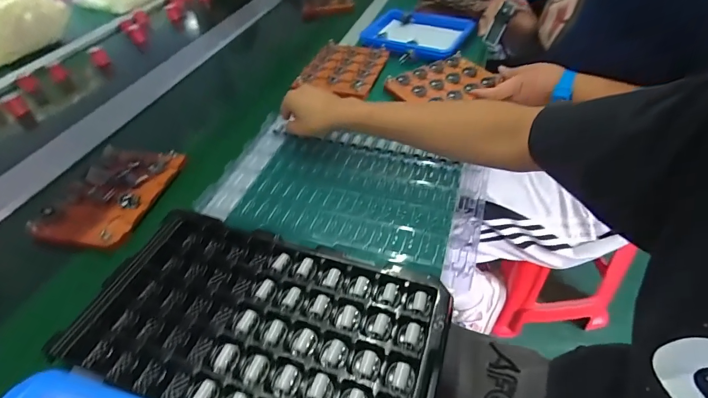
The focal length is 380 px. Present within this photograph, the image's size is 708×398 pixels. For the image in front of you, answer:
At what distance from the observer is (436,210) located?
0.487 metres

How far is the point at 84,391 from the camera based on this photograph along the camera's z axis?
0.343 m

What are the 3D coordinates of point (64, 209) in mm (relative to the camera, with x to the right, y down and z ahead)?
(-423, 16, 550)

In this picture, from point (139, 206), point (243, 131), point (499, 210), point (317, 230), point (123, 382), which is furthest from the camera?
point (243, 131)

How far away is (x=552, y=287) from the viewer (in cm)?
106.3

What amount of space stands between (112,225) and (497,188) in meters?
0.598

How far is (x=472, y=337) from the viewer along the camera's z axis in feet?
1.681

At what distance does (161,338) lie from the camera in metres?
0.380

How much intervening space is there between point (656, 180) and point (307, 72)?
0.612 meters

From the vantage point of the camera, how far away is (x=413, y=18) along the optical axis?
0.903m

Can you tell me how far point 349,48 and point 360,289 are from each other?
58.2 centimetres

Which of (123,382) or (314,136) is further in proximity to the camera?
(314,136)

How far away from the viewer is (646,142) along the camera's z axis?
0.914ft

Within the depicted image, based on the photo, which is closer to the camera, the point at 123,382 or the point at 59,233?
the point at 123,382

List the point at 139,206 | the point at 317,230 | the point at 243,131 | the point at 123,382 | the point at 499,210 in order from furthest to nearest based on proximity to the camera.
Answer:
the point at 243,131 > the point at 499,210 > the point at 139,206 > the point at 317,230 > the point at 123,382

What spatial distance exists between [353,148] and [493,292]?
0.621m

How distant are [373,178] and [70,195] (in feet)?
1.494

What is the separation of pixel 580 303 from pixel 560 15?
72.3cm

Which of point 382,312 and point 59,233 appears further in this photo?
point 59,233

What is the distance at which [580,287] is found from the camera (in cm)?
105.3

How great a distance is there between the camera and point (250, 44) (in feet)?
4.826

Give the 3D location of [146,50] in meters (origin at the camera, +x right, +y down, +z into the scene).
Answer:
(-0.605, -0.431, 1.099)

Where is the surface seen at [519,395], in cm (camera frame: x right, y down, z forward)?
(19.8, 23.4, 45.1)
